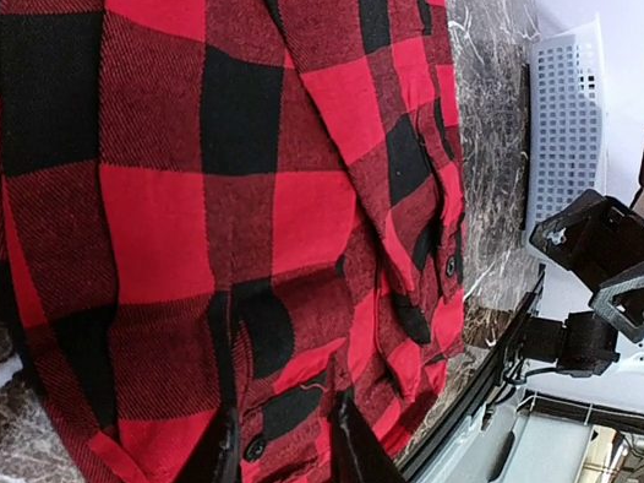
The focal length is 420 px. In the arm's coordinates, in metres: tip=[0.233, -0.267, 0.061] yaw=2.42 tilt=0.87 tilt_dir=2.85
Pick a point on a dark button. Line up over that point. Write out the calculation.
Dark button: pixel (256, 449)
Where the gripper would land: (196, 366)
Offset right in the image ≈ 0.023 m
Offset up in the image ≈ -0.048 m
Image right, in the arm's axes = (cos(yaw), sin(yaw)) = (cos(2.42), sin(2.42)) = (-0.751, 0.661)
Image up, in the arm's axes = (-sin(yaw), cos(yaw)) = (-0.661, -0.751)
Move = offset right · image right + offset up · image up = 0.023 · (-0.751, 0.661) + (-0.048) · (-0.661, -0.751) = (0.014, 0.051) m
Goal = tip + move = (0.233, -0.267) + (0.014, 0.051) = (0.247, -0.216) m
Length of the move = √(0.014² + 0.051²) = 0.053 m
Lined up to begin with (within 0.02 m)? 0.053 ≥ 0.02, so no
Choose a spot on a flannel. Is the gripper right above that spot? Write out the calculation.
Flannel: pixel (212, 148)
Where the gripper would land: (196, 366)
Offset right in the image ≈ 0.011 m
Offset up in the image ≈ 0.064 m
Image right, in the arm's axes = (cos(yaw), sin(yaw)) = (cos(2.42), sin(2.42)) = (-0.751, 0.661)
Image up, in the arm's axes = (-sin(yaw), cos(yaw)) = (-0.661, -0.751)
Move = offset right · image right + offset up · image up = 0.011 · (-0.751, 0.661) + 0.064 · (-0.661, -0.751) = (-0.051, -0.041) m
Goal = tip + move = (0.233, -0.267) + (-0.051, -0.041) = (0.182, -0.308) m
Length of the move = √((-0.051)² + (-0.041)²) = 0.065 m
Lined up (within 0.02 m)? 0.065 ≥ 0.02, so no
